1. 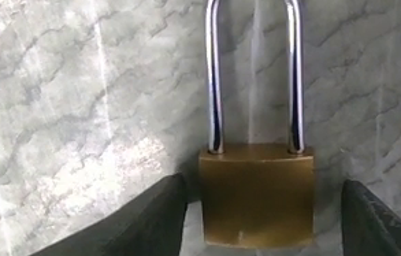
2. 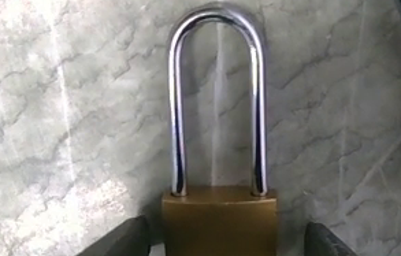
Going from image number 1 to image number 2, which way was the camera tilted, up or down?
up

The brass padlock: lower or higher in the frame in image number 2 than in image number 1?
lower

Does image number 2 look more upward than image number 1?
yes

